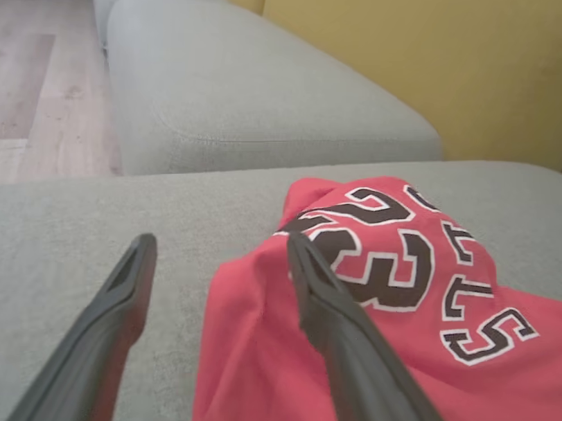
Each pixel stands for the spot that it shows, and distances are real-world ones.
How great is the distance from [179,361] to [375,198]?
139mm

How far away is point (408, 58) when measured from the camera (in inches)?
32.08

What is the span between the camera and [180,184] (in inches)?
11.62

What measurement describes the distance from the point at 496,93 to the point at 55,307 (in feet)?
2.49

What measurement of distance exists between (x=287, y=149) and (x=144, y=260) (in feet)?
1.47

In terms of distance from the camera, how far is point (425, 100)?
30.82 inches

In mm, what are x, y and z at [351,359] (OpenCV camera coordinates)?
(14, 29, 69)

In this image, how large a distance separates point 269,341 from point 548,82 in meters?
0.71

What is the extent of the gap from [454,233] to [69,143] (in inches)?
41.41

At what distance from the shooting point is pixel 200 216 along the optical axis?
258 mm

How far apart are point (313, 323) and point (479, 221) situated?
32.2 cm

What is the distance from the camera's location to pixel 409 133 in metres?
0.64

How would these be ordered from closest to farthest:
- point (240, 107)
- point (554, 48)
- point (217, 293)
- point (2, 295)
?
1. point (217, 293)
2. point (2, 295)
3. point (240, 107)
4. point (554, 48)

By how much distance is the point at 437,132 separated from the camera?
715mm

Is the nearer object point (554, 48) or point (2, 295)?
point (2, 295)

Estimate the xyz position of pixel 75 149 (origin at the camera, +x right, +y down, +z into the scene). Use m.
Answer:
(-0.600, -0.181, 0.916)

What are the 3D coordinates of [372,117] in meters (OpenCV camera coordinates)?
(0.155, -0.161, 0.625)

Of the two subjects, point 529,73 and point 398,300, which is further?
point 529,73

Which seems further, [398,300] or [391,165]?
[391,165]

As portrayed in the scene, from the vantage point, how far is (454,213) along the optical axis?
0.35 metres

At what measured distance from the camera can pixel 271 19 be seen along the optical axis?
4.404 feet

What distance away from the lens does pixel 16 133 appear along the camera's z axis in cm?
90.8

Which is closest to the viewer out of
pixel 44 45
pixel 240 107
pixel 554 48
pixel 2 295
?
pixel 2 295
